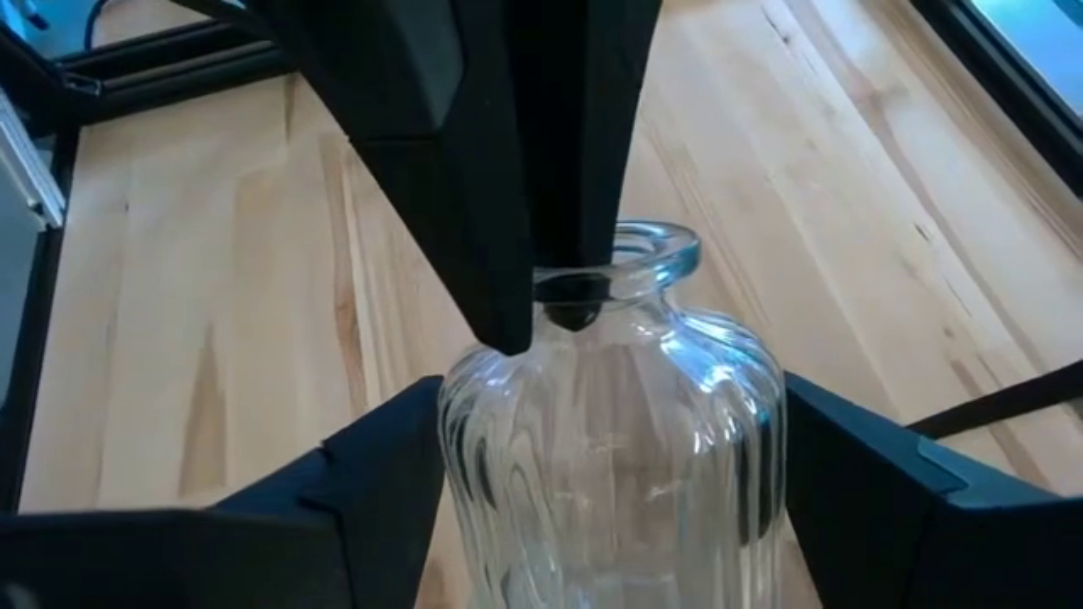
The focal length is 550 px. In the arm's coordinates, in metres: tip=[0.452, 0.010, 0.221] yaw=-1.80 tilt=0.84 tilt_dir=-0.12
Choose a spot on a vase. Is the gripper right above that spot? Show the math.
Vase: pixel (610, 422)
Going straight down, the gripper lands at: (605, 396)
Offset right in the image ≈ 0.001 m
Offset up in the image ≈ -0.011 m
Image right, in the arm's axes = (cos(yaw), sin(yaw)) = (cos(-1.80), sin(-1.80)) = (-0.227, -0.974)
Image up, in the arm's axes = (-sin(yaw), cos(yaw)) = (0.974, -0.227)
Move = offset right × image right + offset up × image up = 0.001 × (-0.227, -0.974) + (-0.011) × (0.974, -0.227) = (-0.011, 0.002) m
Target = tip + move = (0.452, 0.010) + (-0.011, 0.002) = (0.441, 0.012) m
Length of the move = √((-0.011)² + 0.002²) = 0.011 m
Lined up (within 0.02 m)? 0.011 < 0.02, so yes
